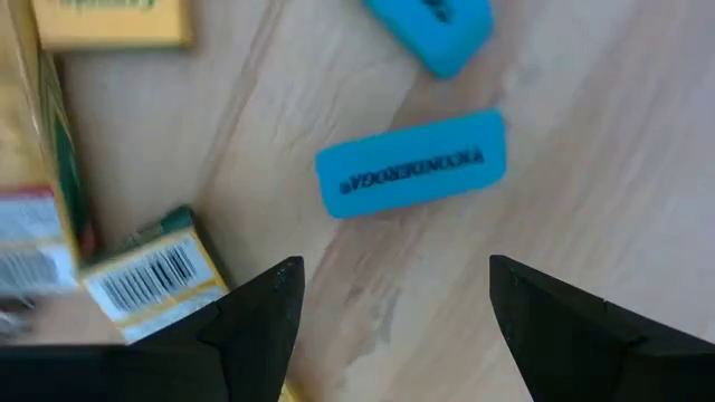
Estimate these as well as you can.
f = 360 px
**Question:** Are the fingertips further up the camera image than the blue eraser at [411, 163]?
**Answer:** no

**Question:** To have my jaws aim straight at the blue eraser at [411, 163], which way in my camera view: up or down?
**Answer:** up

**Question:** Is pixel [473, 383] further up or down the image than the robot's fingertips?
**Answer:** down

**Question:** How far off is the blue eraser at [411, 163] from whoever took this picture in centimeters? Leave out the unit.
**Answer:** 11.0

